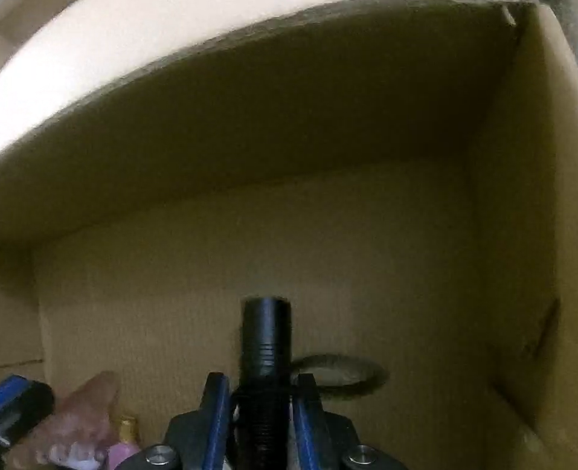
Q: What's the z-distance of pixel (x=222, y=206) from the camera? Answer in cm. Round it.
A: 18
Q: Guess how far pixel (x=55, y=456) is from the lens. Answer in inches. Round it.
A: 6
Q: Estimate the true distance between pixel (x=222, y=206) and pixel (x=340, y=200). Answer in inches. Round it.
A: 2
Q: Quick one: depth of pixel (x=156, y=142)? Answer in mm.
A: 108
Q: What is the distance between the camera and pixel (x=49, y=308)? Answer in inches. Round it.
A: 8
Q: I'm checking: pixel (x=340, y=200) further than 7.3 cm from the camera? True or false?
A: True.
